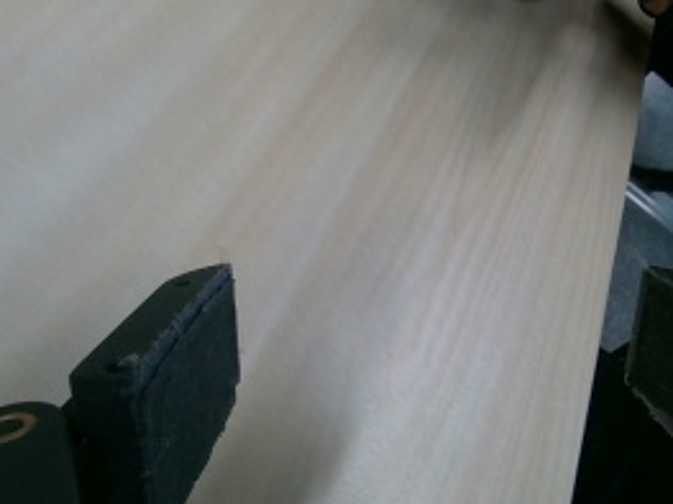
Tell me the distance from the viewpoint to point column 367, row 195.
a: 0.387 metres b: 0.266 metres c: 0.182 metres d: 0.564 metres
c
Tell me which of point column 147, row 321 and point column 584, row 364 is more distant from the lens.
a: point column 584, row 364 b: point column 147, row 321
a
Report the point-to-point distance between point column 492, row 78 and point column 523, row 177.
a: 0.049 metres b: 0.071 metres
a
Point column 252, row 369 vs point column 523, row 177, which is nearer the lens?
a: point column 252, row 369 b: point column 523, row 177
a
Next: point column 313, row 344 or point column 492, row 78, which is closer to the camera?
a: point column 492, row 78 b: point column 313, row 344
b
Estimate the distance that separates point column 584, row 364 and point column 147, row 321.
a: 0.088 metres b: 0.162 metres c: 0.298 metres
b
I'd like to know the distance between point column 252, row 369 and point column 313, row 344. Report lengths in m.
0.019 metres
